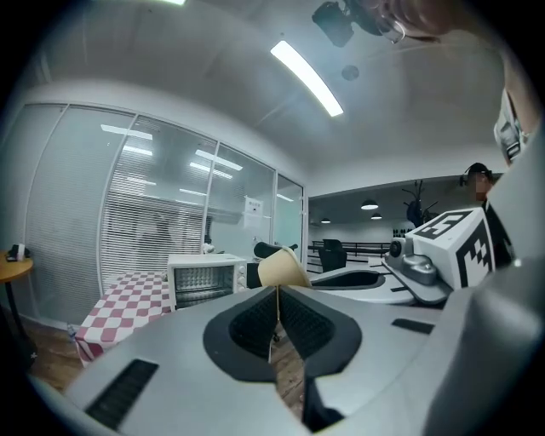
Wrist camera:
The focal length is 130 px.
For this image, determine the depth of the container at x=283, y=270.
20.2 cm
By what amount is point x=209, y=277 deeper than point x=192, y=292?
11.2 cm
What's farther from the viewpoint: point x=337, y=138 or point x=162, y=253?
point x=337, y=138
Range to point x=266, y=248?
86.7 cm
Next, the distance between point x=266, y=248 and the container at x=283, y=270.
67.8 cm
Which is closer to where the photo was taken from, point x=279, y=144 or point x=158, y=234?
point x=158, y=234
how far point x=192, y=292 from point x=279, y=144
256.2 cm
